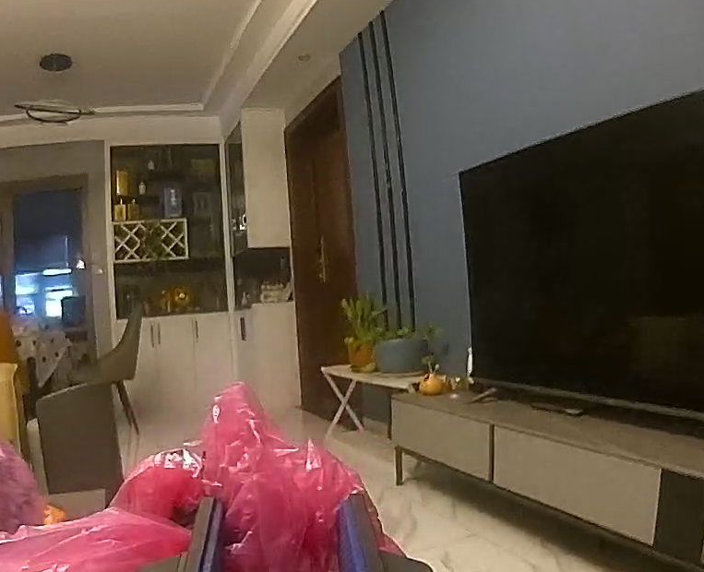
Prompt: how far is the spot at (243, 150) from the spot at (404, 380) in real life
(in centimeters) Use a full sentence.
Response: As the crow flies, the spot at (404, 380) to the spot at (243, 150) is 278.0 centimeters.

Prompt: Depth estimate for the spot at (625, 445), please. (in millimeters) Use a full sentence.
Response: From where the picture was taken, the spot at (625, 445) is about 1291 millimeters away.

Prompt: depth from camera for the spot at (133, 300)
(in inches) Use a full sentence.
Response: The range from the camera to the spot at (133, 300) is 182.0 inches.

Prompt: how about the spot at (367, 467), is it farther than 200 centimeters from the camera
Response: Yes.

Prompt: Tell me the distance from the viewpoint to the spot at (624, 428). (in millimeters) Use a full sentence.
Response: Relative to the camera, the spot at (624, 428) sits at a depth of 1449 millimeters.

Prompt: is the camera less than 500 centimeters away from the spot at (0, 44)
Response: Yes.

